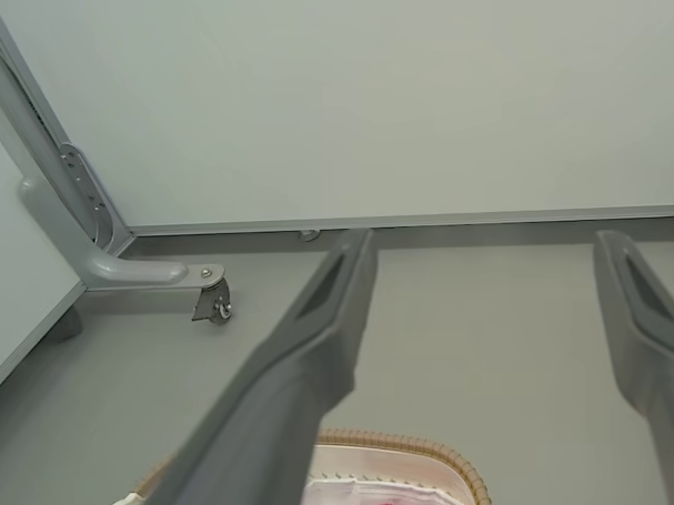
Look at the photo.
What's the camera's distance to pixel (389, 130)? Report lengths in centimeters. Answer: ~77.6 cm
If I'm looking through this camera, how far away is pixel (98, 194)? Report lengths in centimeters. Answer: ~103.1 cm
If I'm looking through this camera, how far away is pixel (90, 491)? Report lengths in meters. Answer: ~0.732 m
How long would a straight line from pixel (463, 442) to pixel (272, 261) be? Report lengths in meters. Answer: ~0.519 m
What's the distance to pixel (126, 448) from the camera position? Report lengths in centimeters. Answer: ~77.1 cm
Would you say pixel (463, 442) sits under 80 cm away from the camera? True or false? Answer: True
